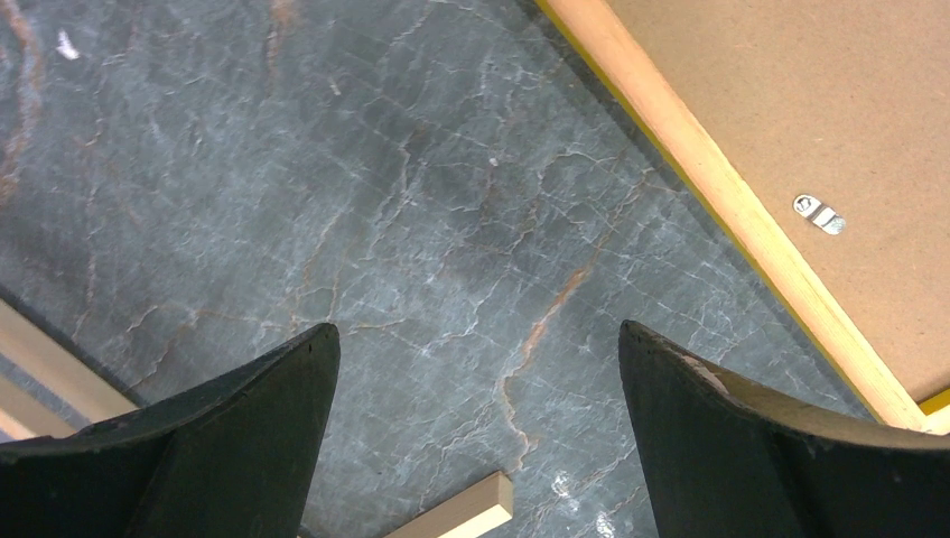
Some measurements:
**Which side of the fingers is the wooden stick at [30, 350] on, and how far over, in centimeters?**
Probably 22.6 centimeters to the left.

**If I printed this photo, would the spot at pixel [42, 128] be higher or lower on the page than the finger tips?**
The spot at pixel [42, 128] is higher in the photo.

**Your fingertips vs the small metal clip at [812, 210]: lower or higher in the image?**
The fingertips are lower in the image.

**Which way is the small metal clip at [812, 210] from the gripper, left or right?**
My answer: right.

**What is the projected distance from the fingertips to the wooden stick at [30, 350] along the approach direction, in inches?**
About 1.7 inches, forward only.

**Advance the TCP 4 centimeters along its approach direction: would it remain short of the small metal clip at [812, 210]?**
Yes.

